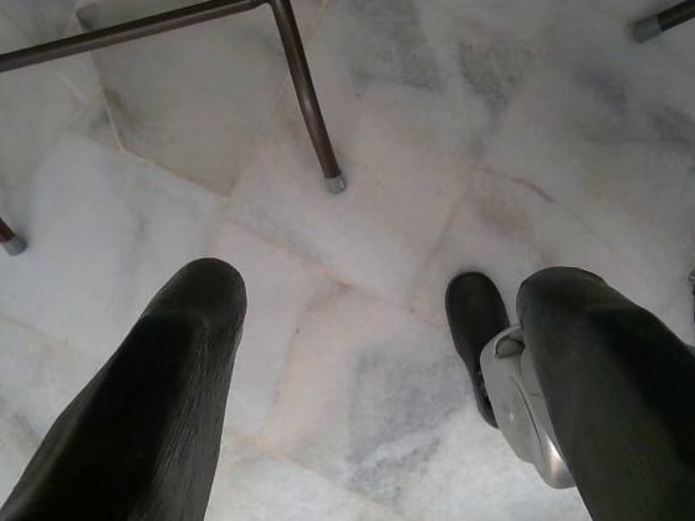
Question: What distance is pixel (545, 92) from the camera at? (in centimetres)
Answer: ~63.1 cm

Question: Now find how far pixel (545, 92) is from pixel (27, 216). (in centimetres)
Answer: ~72.0 cm

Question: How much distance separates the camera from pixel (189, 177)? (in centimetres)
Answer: ~68.4 cm

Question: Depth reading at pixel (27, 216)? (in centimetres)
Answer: ~71.5 cm

